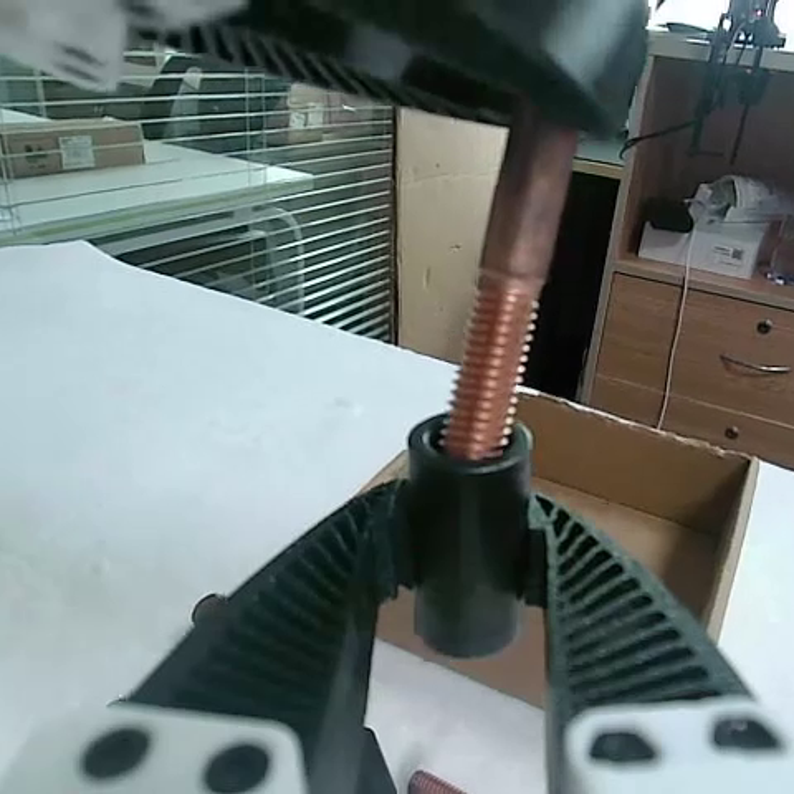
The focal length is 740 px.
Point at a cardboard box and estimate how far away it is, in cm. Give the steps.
Location: (85, 144)
Edges: (56, 121), (60, 172)
Apparent size = √((60 - 56)² + (172 - 121)²) = 51 px
Real size ≈ 5.8 cm
Distance from the camera = focal length · real size / apparent size = 740 · 5.8 / 51 = 84.2 cm
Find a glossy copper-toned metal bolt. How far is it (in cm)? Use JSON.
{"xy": [540, 149], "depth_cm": 10.8}
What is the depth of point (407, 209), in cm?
114.2
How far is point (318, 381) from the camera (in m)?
0.508
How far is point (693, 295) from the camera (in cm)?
108.9
